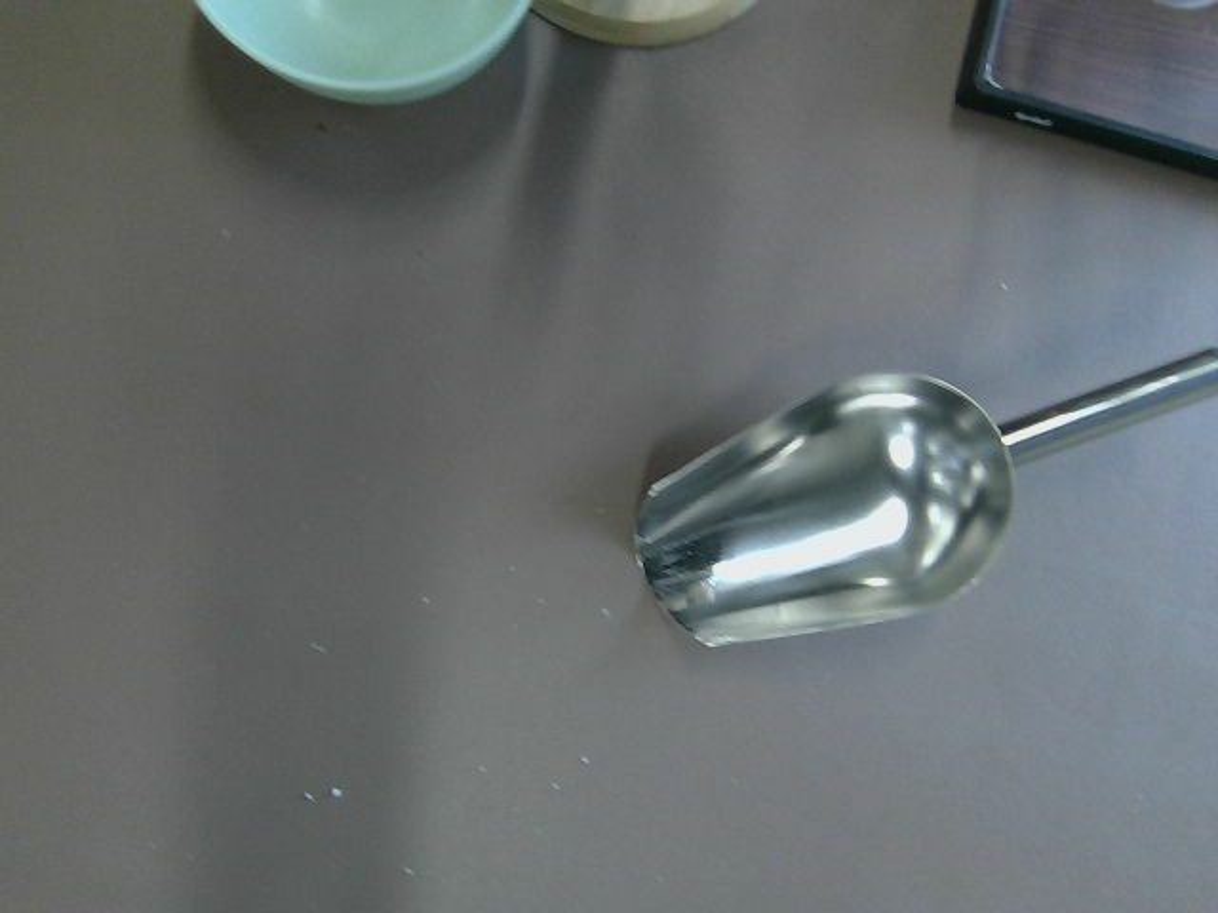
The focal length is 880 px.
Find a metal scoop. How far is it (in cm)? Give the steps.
Position in the image: (857, 508)
Opposite edges: (888, 375), (983, 570)
Size in pixels = √((983 − 888)² + (570 − 375)²) = 217 px
True size ≈ 8.6 cm
Depth = focal length × true size / size in pixels = 880 × 8.6 / 217 = 34.9 cm
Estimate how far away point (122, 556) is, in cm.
35.1
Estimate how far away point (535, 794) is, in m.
0.366
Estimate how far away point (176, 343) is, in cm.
35.4
